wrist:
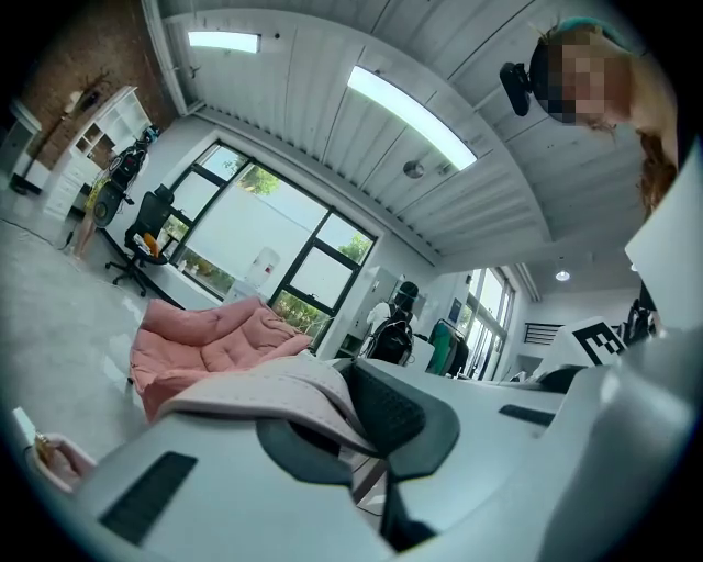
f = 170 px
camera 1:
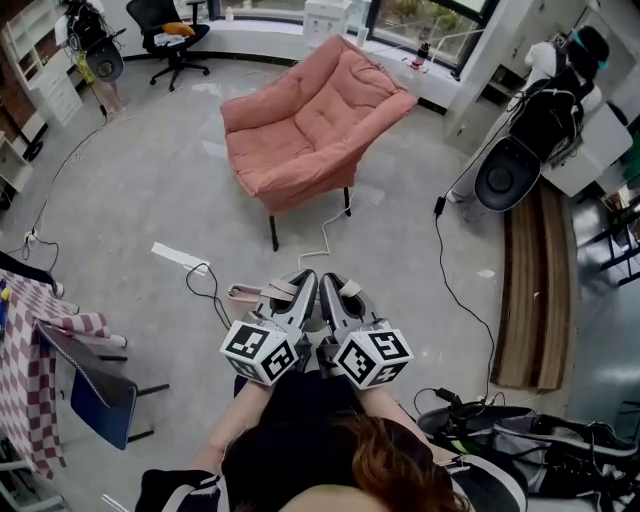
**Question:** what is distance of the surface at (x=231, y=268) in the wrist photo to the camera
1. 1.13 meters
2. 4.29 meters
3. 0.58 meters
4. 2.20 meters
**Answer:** 4. 2.20 meters

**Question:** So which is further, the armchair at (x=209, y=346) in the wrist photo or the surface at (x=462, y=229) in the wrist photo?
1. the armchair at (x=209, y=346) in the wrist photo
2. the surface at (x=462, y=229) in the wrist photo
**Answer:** 2. the surface at (x=462, y=229) in the wrist photo

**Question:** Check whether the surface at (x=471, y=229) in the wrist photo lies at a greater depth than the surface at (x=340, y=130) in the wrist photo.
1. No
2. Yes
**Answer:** 2. Yes

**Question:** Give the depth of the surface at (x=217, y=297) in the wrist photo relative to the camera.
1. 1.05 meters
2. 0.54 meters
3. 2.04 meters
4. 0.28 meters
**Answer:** 3. 2.04 meters

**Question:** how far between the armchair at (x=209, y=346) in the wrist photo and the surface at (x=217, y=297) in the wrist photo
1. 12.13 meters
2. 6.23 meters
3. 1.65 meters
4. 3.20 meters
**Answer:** 3. 1.65 meters

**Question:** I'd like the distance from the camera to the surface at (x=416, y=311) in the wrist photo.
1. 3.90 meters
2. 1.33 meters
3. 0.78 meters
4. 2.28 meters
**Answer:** 4. 2.28 meters

